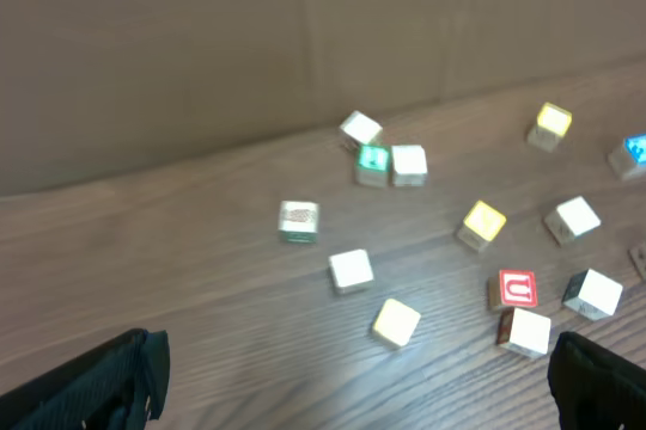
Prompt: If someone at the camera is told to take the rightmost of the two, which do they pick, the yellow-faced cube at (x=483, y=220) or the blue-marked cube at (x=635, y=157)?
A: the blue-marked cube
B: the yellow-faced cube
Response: A: the blue-marked cube

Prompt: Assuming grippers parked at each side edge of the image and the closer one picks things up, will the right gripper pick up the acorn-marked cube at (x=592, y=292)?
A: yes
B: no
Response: A: yes

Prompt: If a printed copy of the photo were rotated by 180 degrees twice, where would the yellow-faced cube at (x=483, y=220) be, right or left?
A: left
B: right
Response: B: right

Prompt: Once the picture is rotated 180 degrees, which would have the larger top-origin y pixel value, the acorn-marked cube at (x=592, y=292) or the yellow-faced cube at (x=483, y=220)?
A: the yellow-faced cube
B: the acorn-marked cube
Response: A: the yellow-faced cube

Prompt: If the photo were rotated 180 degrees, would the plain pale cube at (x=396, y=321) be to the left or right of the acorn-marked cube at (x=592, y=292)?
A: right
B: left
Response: A: right

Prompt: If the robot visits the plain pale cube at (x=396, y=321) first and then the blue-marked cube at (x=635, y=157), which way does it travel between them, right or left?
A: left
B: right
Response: B: right

